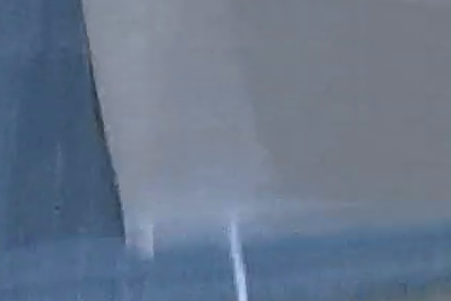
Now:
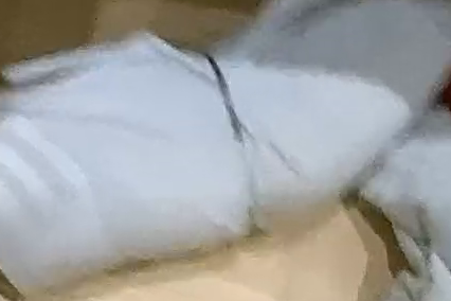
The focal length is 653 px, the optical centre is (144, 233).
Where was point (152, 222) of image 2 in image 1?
out of view
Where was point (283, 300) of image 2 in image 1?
out of view
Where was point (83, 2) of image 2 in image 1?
out of view
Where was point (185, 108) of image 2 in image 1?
out of view
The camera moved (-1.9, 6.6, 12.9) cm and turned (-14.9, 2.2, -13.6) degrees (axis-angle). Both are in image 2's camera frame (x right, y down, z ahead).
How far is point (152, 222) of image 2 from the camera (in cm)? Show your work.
Match in image 1: out of view, so can't triangulate
Estimated depth ~ 17.7 cm
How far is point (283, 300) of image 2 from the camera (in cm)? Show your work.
Match in image 1: out of view, so can't triangulate
Estimated depth ~ 21.5 cm
